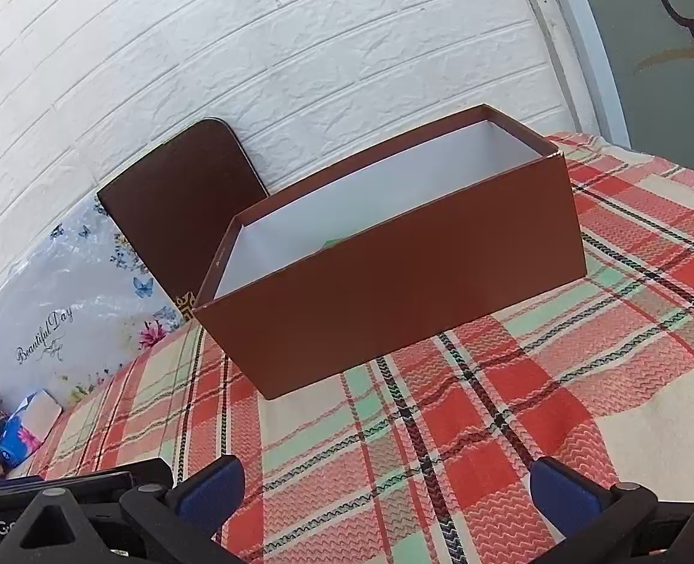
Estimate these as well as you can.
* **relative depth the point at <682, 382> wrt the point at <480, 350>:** -111 mm
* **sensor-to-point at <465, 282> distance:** 301 mm
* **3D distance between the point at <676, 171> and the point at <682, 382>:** 269 mm
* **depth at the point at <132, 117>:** 541 mm
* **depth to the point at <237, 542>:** 240 mm
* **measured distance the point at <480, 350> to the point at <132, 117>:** 544 mm
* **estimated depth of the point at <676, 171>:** 333 mm
